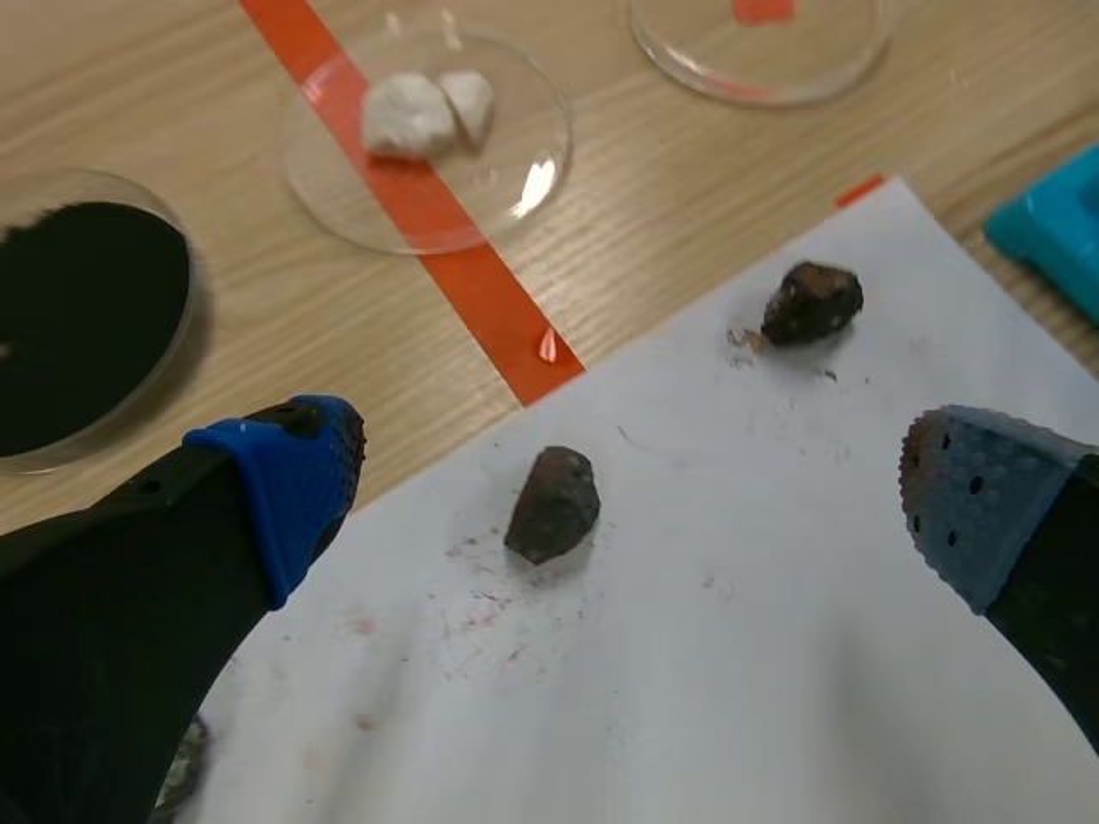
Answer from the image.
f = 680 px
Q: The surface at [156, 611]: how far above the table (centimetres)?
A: 9.1 centimeters
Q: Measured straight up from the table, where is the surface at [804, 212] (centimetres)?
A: 0.0 centimeters
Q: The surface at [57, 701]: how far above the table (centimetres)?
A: 10.1 centimeters
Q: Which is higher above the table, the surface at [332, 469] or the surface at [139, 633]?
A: The surface at [139, 633]
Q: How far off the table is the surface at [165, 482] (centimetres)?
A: 9.2 centimeters
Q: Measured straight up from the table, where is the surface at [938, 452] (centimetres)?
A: 7.2 centimeters
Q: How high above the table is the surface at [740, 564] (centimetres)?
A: 0.0 centimeters
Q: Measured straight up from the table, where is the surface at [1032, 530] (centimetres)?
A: 8.6 centimeters
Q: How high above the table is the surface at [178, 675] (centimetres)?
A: 8.4 centimeters
